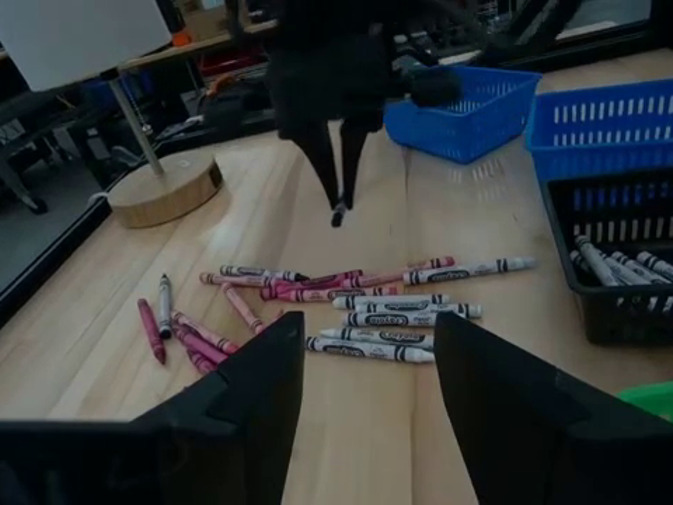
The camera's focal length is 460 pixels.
How far away does point 27,147 sit from the point where this was shot?
1) 27 inches
2) 77 inches
3) 131 inches
4) 46 inches
3
What's the camera depth reading for point 62,310?
1) 24 inches
2) 11 inches
3) 17 inches
3
Which is the more distant of point 366,229 and point 157,481?
1) point 157,481
2) point 366,229
2
Let me know the depth of point 3,23.
1) 16 inches
2) 148 inches
3) 34 inches
4) 71 inches
1
From the camera, how far is point 467,413?
1) 5 inches
2) 3 inches
2
What's the range from the camera to point 70,204?
1) 119 inches
2) 61 inches
3) 450 inches
4) 231 inches
1
Can you measure point 62,310 to point 467,413?
1) 35 inches
2) 17 inches
2
So how far is point 366,229 from point 3,23?
1) 15 inches
2) 26 inches
3) 9 inches
1
